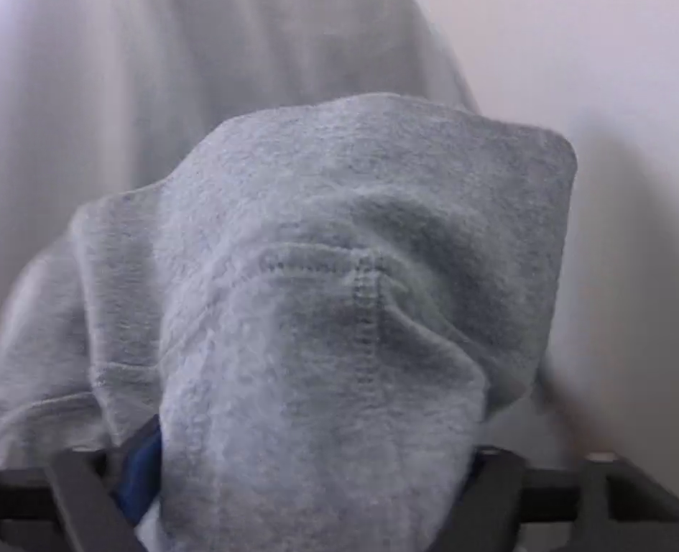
Q1. please estimate depth for the spot at (123, 103)
Answer in inches.
A1. 12.3 inches

Q2. How far does the spot at (665, 505) lie from the point of view of this shot? Answer in inches.
A2. 2.7 inches

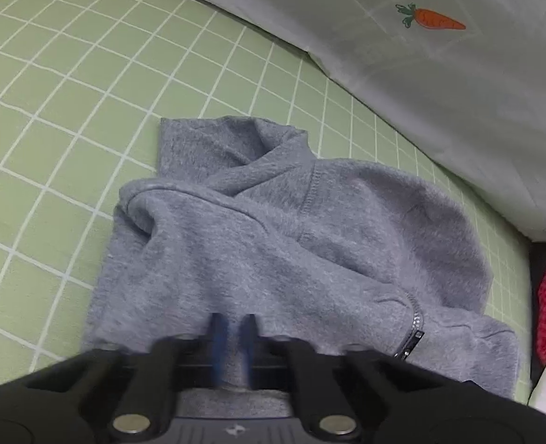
Q3. please estimate depth for the spot at (390, 86)
Answer in inches.
A3. 15.1 inches

Q4. How far does the spot at (22, 151) lie from the point of view of this shot? Answer in inches.
A4. 7.2 inches

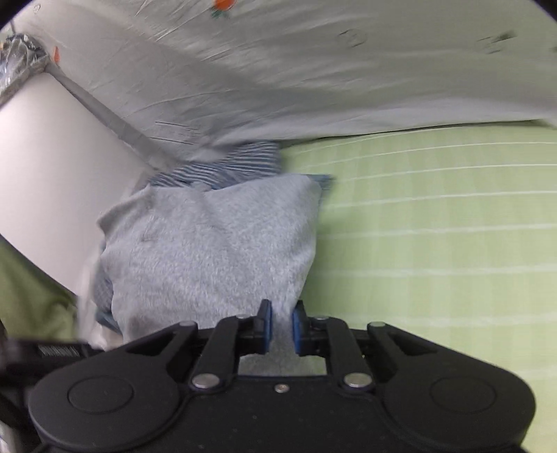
Q5. please estimate depth for the spot at (427, 150)
Answer in inches.
A5. 11.8 inches

Q6. How far does the spot at (409, 133) lie from the point of view of this shot? Answer in inches.
A6. 13.2 inches

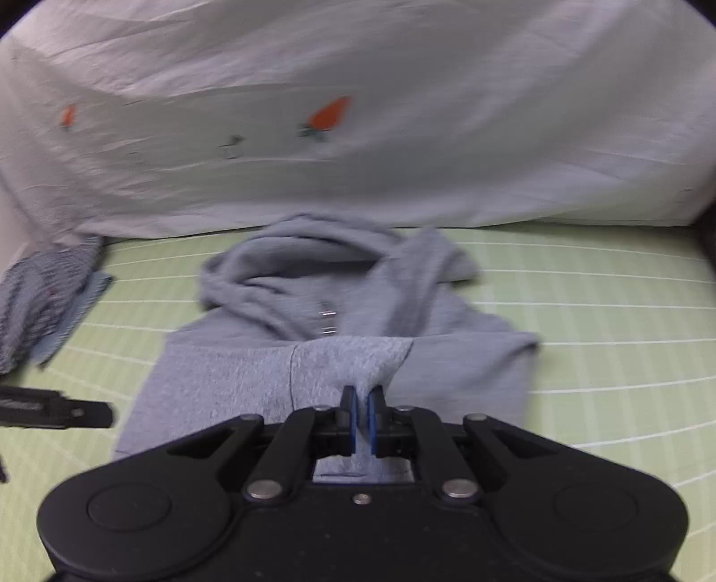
Q7. please estimate depth for the spot at (433, 258)
Answer in inches.
A7. 11.6 inches

Q8. How far does the spot at (468, 130) lie from the point of view of this shot? Answer in inches.
A8. 11.1 inches

